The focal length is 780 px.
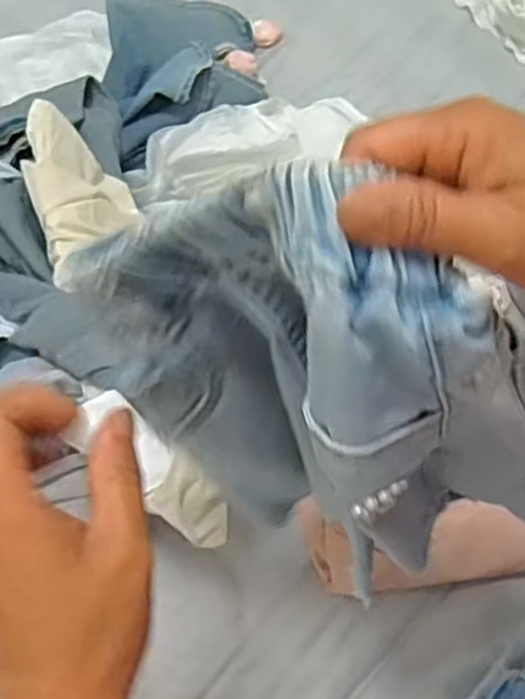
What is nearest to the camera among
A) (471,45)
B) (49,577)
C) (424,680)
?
(49,577)

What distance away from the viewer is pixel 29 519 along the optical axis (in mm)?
289

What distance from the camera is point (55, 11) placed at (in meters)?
0.954

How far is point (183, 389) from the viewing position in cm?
40.4

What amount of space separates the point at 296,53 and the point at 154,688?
691mm

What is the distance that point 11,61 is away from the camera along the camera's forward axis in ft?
2.860

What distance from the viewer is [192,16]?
36.00 inches

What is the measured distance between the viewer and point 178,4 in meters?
0.921

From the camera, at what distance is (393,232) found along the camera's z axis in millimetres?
245

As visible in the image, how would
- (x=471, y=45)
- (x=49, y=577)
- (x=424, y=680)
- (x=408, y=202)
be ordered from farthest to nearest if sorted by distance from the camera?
(x=471, y=45) → (x=424, y=680) → (x=49, y=577) → (x=408, y=202)

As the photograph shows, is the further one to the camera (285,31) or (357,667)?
(285,31)

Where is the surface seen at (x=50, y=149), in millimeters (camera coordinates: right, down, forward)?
(-183, -174, 687)

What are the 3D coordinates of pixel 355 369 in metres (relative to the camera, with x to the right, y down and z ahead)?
(0.033, 0.007, 0.272)

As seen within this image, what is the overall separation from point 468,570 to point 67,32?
715 mm

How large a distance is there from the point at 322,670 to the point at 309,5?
73.8 centimetres

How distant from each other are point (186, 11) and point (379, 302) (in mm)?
779

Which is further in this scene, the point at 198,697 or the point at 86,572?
the point at 198,697

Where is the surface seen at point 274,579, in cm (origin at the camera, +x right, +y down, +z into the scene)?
(1.2, 21.5, 75.8)

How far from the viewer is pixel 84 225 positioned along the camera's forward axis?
2.190ft

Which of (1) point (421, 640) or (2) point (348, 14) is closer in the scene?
(1) point (421, 640)

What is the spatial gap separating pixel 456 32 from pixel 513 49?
0.241ft

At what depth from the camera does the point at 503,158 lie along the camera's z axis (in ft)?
0.794

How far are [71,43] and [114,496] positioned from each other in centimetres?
72.4
